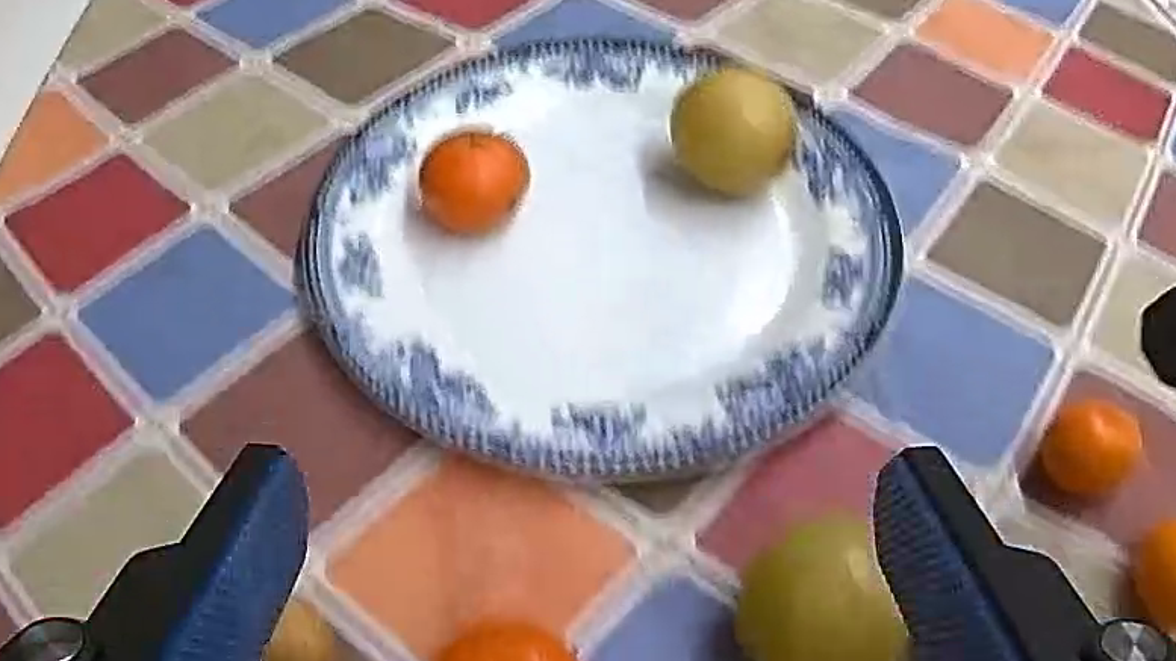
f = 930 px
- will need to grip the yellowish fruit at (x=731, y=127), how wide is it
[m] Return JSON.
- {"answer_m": 0.047}
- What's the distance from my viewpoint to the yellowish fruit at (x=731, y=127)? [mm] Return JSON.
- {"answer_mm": 337}
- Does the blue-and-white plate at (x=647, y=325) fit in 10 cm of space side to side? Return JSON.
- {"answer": false}
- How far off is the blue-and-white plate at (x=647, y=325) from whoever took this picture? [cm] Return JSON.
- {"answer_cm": 31.4}
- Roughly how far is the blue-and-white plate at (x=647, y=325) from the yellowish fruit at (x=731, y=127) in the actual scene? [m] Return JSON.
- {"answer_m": 0.080}
